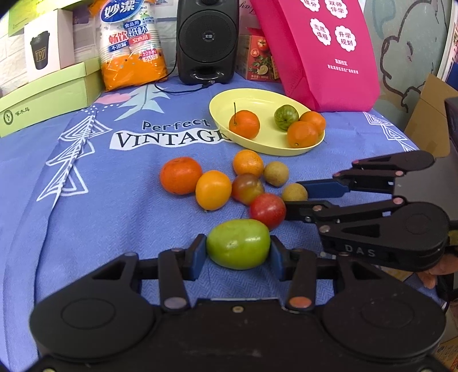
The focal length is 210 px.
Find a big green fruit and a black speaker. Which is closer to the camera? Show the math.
Big green fruit: at (237, 244), depth: about 13.2 cm
Black speaker: at (207, 25), depth: about 32.6 cm
Depths: 13.2 < 32.6
Answer: big green fruit
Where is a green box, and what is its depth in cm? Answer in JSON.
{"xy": [72, 88], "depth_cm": 28.0}
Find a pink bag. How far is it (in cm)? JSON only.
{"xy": [320, 44], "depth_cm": 34.9}
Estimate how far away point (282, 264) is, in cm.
10.3
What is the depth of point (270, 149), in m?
0.257
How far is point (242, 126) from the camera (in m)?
0.258
